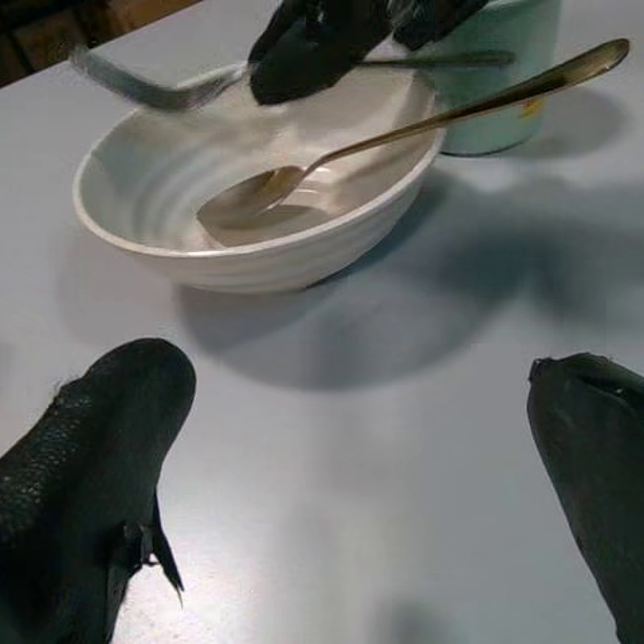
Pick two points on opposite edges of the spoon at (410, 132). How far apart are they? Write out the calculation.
Actual span ≈ 19.6 cm
Edges: (202, 219), (629, 41)
Span in pixels = √((629 - 202)² + (219 - 41)²) = 463 px
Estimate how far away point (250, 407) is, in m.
0.222
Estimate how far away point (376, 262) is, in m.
0.262
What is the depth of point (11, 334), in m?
0.284
